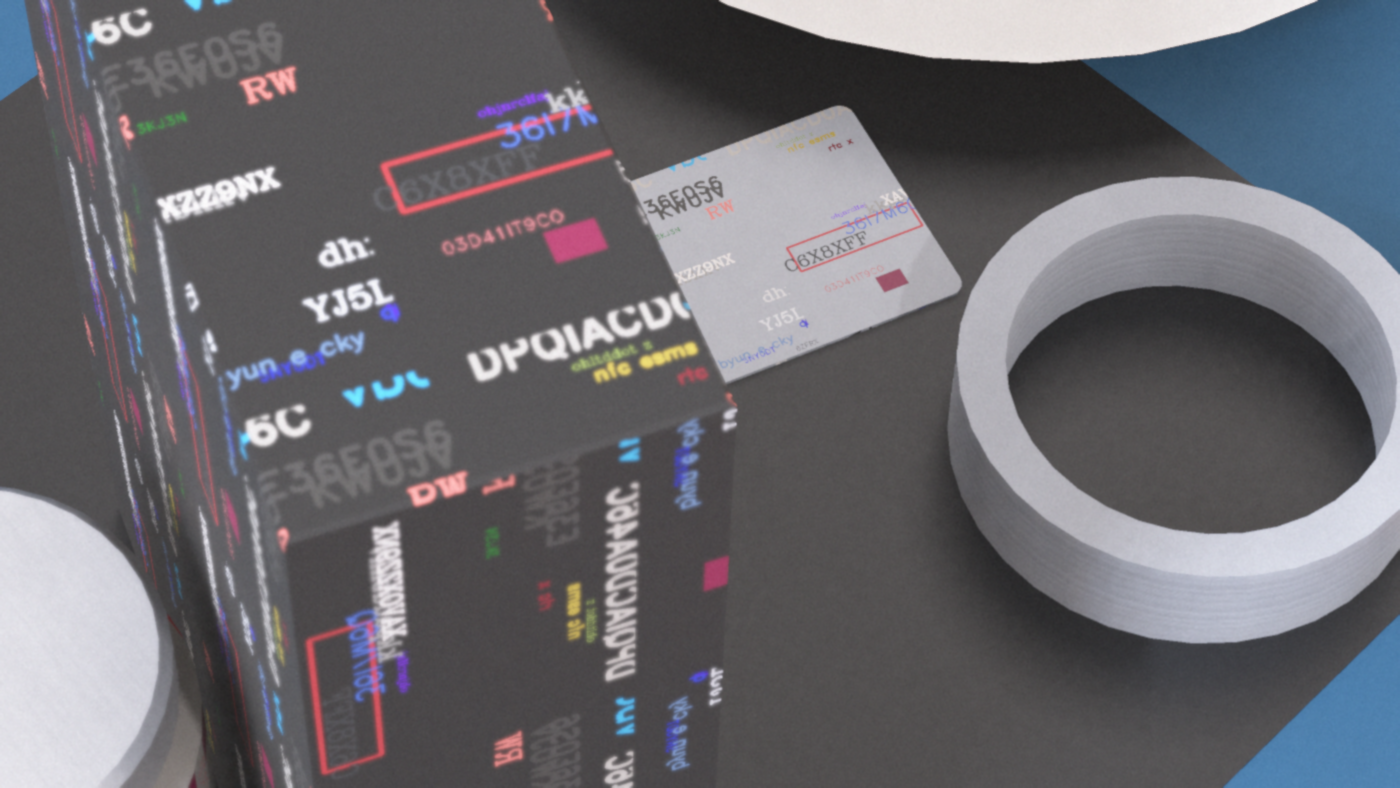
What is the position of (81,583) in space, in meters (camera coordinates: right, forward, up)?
(-0.097, 0.601, -0.030)

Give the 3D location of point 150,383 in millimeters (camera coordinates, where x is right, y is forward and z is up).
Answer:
(-87, 610, 2)

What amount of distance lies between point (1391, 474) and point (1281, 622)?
3.5cm

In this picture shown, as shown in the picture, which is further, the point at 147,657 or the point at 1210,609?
the point at 1210,609

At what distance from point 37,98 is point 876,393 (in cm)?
18.9

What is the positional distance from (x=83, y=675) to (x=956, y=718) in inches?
7.79

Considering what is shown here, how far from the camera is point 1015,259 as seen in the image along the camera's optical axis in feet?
2.49

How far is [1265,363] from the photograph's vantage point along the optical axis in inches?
30.54

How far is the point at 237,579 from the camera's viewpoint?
56.9 centimetres

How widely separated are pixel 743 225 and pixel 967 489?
0.08m

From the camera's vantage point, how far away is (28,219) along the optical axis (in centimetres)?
78.9

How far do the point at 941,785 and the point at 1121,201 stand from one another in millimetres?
128

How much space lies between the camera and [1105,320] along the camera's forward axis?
78.1 cm

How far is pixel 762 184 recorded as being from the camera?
79.8cm

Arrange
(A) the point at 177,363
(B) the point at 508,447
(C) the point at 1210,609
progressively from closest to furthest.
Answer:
(B) the point at 508,447 → (A) the point at 177,363 → (C) the point at 1210,609

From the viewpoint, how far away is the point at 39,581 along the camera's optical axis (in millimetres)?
601

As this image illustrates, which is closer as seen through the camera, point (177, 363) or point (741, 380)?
point (177, 363)

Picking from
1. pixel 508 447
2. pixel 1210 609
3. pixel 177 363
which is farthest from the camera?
pixel 1210 609

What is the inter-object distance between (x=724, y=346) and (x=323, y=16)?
23.7 centimetres

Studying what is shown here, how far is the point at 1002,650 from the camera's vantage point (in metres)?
0.74

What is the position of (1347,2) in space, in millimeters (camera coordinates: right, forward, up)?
(140, 831, 85)

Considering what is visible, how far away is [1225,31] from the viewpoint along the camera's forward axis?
79.8cm
